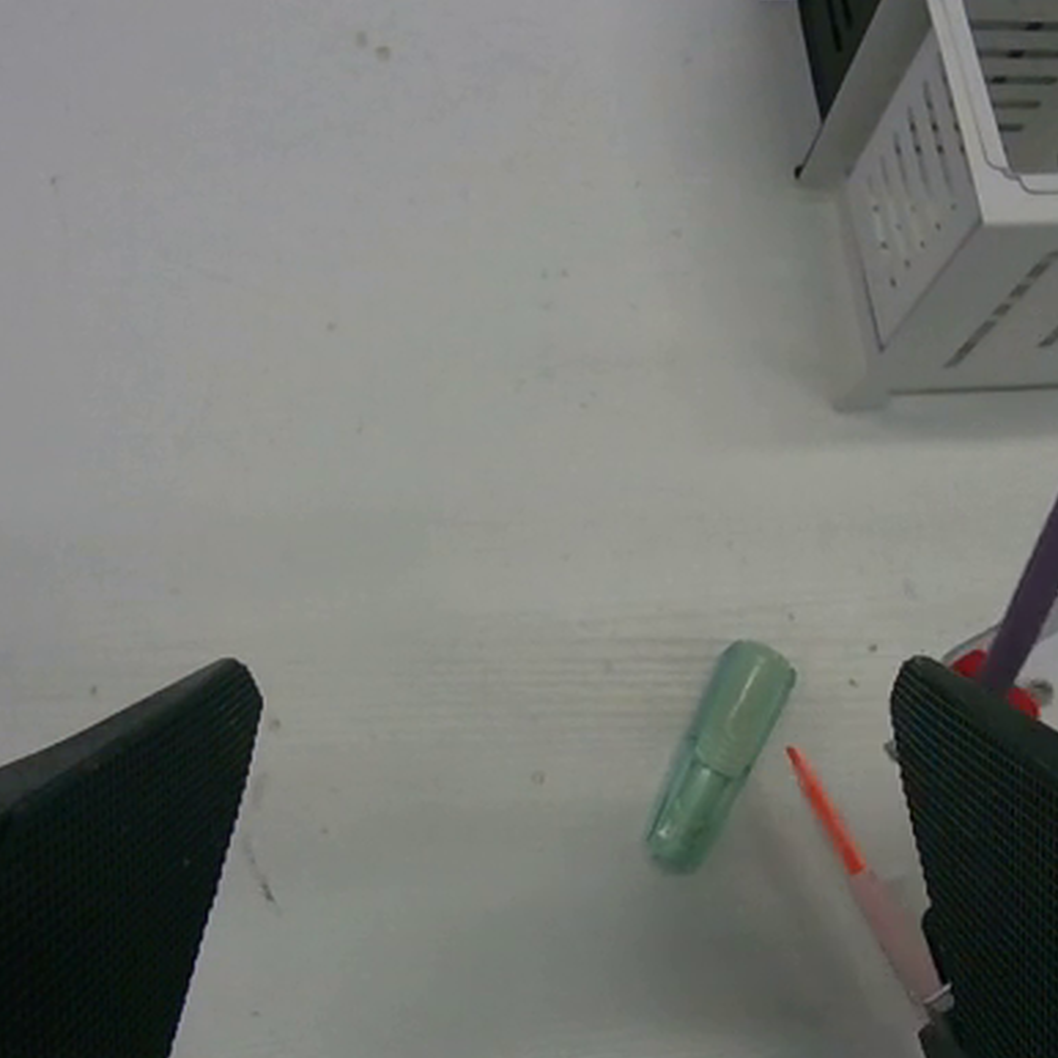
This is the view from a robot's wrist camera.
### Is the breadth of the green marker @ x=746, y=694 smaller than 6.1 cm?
Yes.

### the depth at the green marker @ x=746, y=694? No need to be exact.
Somewhere near 38 cm.

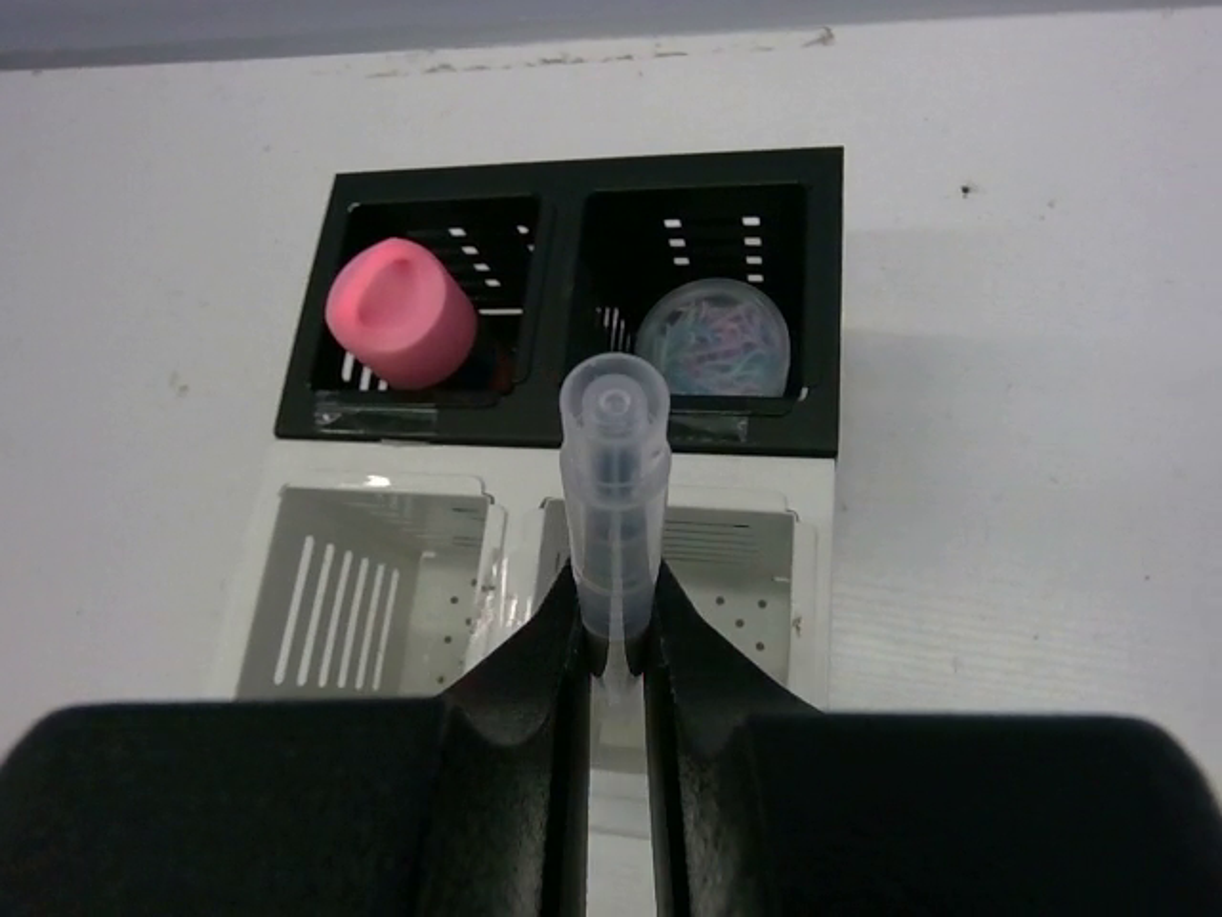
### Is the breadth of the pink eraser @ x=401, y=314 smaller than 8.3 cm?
Yes.

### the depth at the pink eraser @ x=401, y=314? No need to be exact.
Somewhere near 24 cm.

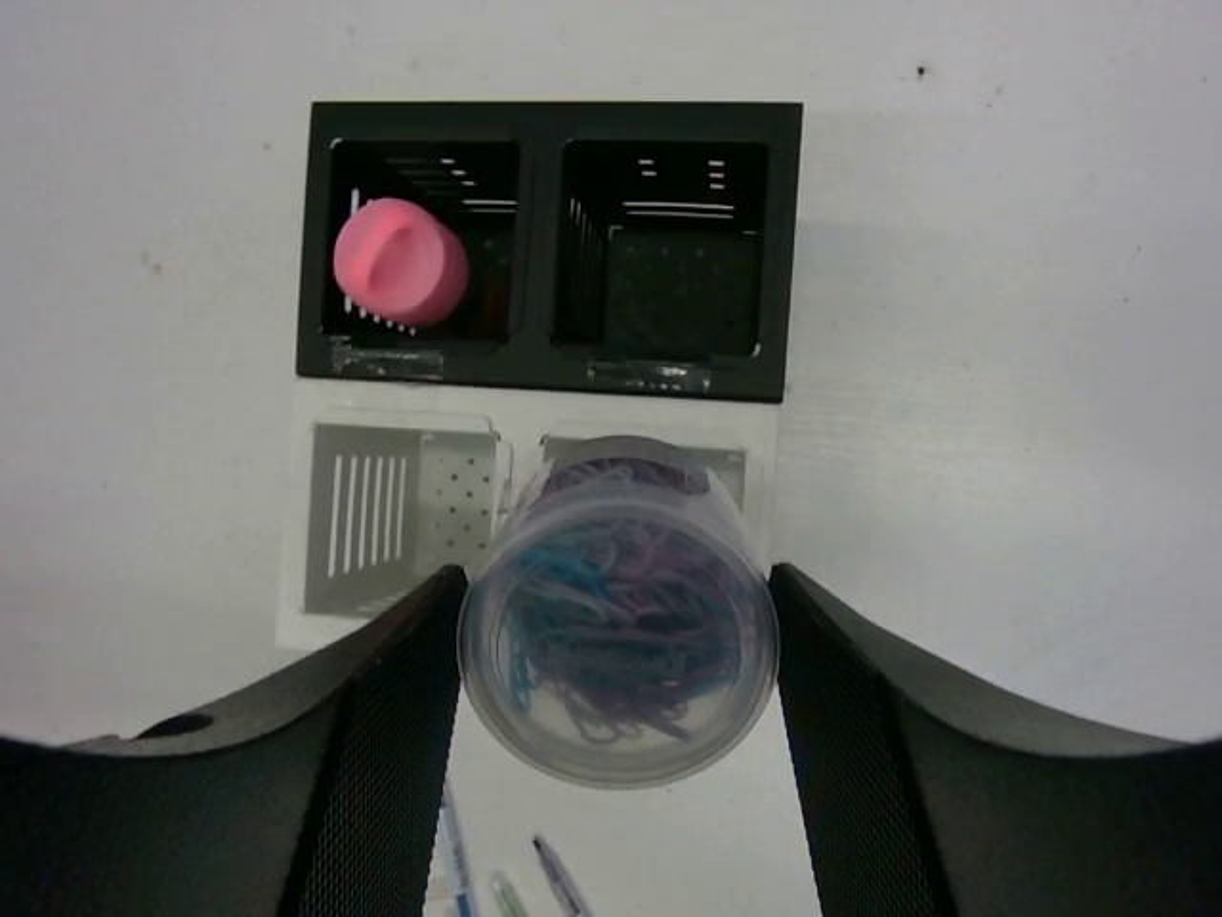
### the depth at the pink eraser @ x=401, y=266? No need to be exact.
Somewhere near 26 cm.

